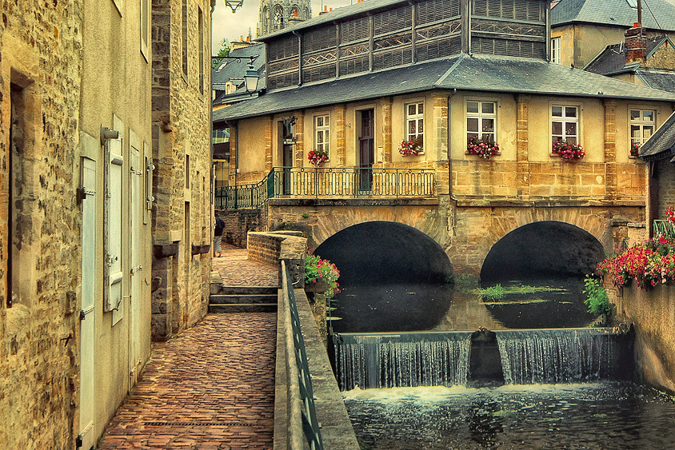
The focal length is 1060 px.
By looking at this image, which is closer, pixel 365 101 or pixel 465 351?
pixel 465 351

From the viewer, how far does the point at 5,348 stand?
5.49 metres

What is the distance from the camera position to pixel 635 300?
59.1 feet

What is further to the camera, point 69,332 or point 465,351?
point 465,351

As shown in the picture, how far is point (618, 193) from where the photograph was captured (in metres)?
30.0

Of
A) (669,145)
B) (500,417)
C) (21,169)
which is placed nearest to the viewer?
(21,169)

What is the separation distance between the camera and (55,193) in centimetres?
671

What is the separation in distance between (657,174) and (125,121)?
60.0ft

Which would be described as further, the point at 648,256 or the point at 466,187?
the point at 466,187

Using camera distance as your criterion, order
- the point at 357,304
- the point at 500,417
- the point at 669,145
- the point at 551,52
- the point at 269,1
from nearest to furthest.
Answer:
1. the point at 500,417
2. the point at 669,145
3. the point at 357,304
4. the point at 551,52
5. the point at 269,1

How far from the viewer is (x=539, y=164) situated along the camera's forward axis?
97.5 ft

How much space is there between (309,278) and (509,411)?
4.99 m

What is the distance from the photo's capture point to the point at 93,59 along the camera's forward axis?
26.7 ft

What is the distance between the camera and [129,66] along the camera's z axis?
10666 millimetres

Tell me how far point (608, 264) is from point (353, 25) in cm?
1878

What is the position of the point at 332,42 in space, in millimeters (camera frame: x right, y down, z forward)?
(-166, -6379, 36974)

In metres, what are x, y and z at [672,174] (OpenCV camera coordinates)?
(8.26, -1.22, 25.33)

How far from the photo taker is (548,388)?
57.1 ft

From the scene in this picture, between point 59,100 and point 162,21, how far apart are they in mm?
7844

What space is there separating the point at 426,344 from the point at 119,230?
933 centimetres

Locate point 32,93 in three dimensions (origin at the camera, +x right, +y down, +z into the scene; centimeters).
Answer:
(-167, -73, 609)

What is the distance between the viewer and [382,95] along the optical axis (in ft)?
101

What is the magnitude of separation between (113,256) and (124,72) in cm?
197
